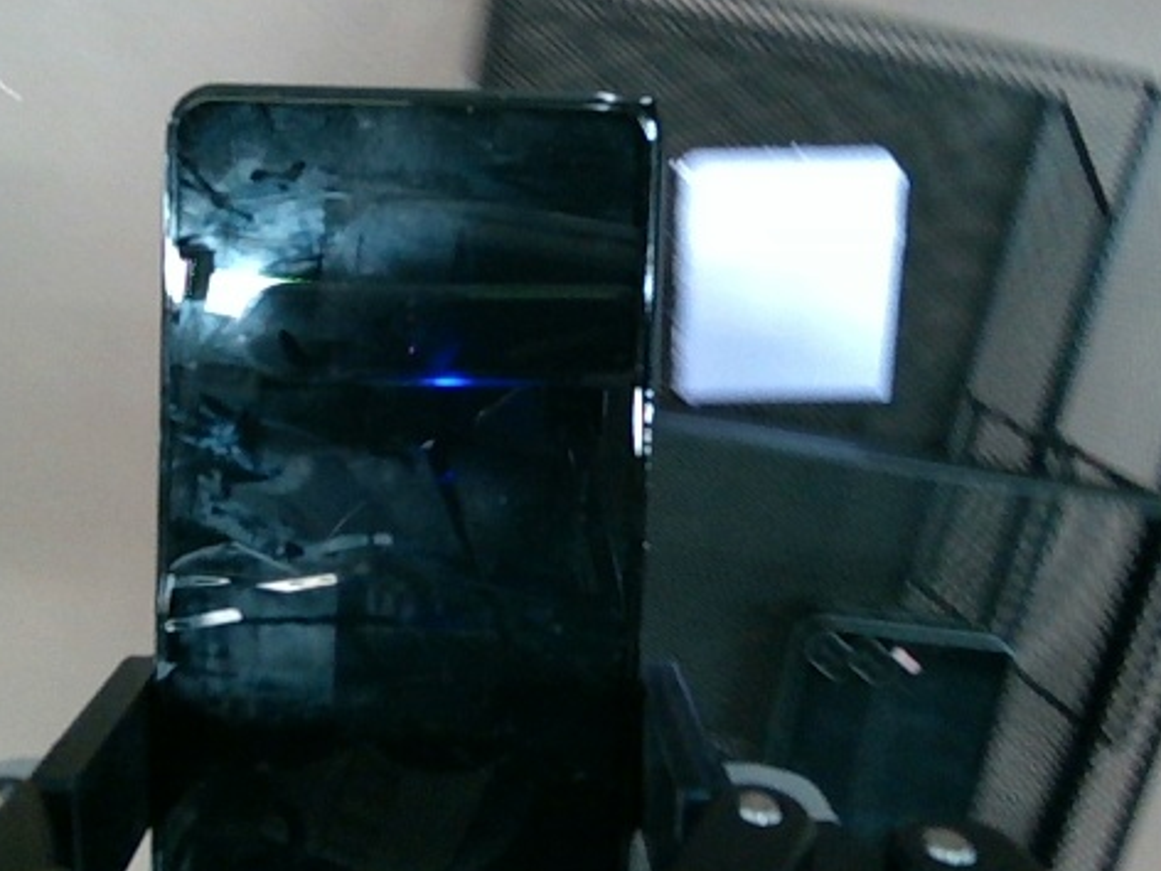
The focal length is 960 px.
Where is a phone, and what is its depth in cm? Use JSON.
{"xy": [407, 402], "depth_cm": 13.9}
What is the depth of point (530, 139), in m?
0.13
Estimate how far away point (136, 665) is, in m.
0.15
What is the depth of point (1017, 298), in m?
0.41
